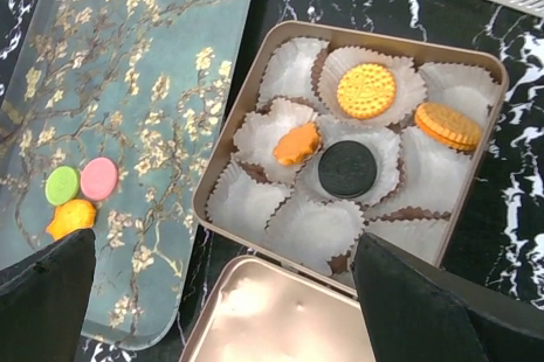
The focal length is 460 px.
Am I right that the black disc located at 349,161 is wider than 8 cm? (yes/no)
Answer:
No.
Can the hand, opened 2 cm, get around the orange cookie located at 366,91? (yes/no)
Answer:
No.
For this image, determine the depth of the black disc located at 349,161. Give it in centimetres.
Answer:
Roughly 36.5 cm.
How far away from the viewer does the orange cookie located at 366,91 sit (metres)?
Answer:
Roughly 0.374 m.
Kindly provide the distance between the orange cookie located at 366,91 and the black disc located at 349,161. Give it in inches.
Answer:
Roughly 2.4 in.
